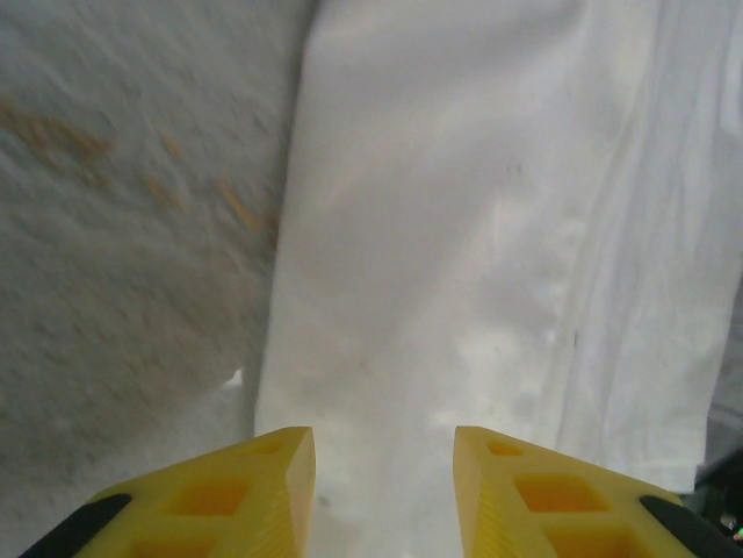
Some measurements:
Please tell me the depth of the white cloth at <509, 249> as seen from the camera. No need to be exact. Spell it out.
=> fifteen centimetres
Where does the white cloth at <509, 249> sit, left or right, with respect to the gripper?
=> right
